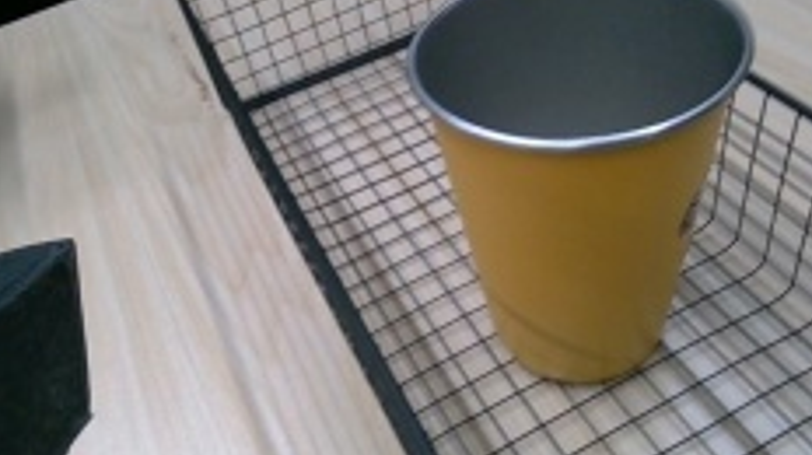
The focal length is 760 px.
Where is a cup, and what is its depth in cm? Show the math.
Location: (582, 194)
Edge pixels: (432, 115), (695, 202)
Size in the image = √((695 - 432)² + (202 - 115)²) = 277 px
Physical size ≈ 7.1 cm
Depth = focal length · physical size / size in the image = 760 · 7.1 / 277 = 19.5 cm
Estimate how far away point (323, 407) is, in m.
0.267
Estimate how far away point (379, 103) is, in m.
0.387
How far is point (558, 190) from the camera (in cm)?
17.8
